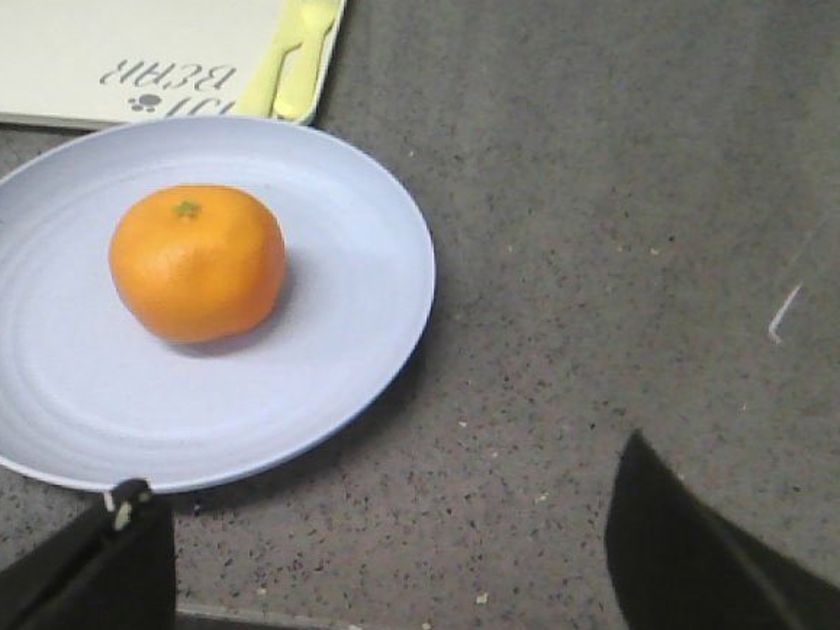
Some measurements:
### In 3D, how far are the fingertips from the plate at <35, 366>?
about 25.8 cm

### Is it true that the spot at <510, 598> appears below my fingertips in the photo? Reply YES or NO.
YES

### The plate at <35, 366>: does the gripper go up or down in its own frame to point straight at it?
down

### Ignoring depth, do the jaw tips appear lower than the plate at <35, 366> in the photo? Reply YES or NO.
YES

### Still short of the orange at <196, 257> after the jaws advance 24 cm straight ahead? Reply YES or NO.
NO

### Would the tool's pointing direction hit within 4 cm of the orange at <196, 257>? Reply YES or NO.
NO

